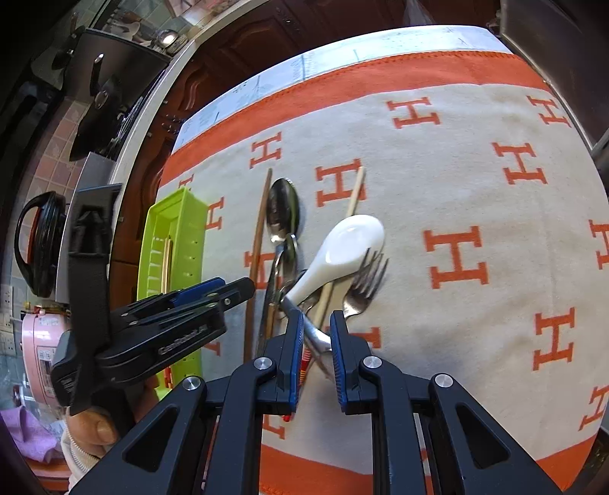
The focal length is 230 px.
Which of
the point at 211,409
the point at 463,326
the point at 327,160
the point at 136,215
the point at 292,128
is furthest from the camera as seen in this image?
the point at 136,215

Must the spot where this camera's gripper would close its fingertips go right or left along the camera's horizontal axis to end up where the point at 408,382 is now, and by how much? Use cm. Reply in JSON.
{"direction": "right", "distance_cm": 3.2}

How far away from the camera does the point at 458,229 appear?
0.152m

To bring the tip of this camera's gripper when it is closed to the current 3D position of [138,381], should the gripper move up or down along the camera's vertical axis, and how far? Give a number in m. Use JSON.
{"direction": "down", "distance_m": 0.024}

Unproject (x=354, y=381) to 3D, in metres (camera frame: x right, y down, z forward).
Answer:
(0.014, 0.042, 0.073)

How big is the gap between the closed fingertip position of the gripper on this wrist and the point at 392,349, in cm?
7.1

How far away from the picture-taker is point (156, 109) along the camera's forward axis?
41.4cm

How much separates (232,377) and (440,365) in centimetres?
14.5

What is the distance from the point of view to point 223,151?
0.977 ft

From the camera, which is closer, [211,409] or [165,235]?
[211,409]

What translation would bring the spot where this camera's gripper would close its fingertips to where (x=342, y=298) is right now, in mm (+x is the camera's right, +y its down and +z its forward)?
(21, -7, 56)

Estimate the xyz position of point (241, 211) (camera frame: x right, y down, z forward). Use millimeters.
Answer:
(-84, -58, 254)

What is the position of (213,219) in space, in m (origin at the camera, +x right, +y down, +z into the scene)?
(-0.129, -0.054, 0.276)

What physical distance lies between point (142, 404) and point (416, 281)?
0.216m

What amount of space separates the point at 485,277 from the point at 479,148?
0.112 m

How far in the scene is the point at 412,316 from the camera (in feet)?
0.521

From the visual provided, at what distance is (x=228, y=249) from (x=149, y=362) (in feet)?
0.587

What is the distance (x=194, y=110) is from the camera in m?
0.554

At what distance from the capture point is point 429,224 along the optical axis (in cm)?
16.3

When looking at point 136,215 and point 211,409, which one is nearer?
point 211,409

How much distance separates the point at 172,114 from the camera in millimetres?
485

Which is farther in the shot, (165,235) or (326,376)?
(165,235)

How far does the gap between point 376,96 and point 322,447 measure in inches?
14.00

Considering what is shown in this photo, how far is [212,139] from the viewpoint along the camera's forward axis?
0.322 metres

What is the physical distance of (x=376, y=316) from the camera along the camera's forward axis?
0.171 meters

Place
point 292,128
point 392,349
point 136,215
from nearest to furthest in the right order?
point 392,349, point 292,128, point 136,215

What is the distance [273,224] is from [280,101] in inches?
7.70
